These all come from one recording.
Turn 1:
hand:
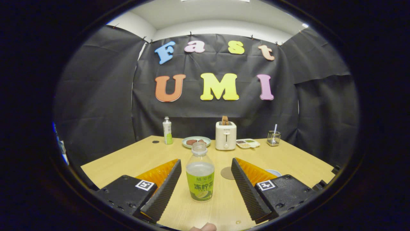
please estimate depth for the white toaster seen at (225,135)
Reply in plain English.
The depth is 0.60 metres.
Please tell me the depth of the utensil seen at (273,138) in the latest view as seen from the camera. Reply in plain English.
Depth: 0.62 metres.
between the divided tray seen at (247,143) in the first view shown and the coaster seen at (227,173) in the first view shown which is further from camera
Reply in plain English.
The divided tray is further away.
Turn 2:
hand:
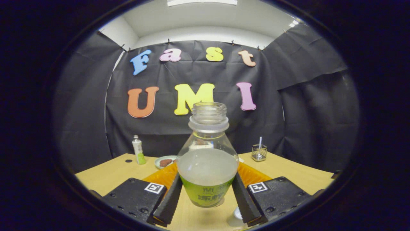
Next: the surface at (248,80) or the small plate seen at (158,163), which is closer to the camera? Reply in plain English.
The small plate seen at (158,163).
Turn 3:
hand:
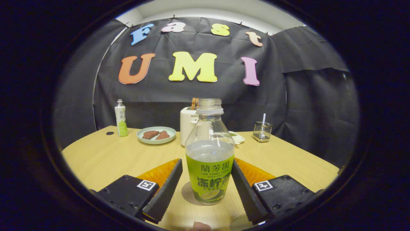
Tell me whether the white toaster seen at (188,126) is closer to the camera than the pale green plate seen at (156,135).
Yes.
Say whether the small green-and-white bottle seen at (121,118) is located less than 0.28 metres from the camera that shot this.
No.
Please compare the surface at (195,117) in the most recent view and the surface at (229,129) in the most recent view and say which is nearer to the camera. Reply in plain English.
Going with the surface at (195,117) in the most recent view.
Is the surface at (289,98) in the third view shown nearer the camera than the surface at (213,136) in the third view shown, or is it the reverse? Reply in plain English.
The surface at (213,136) in the third view shown is closest.
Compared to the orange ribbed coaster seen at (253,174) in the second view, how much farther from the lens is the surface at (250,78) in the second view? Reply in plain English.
By about 0.86 metres.
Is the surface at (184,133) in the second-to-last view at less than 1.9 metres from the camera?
Yes.
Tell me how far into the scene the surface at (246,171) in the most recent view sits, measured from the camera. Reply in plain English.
Maybe 0.10 metres.
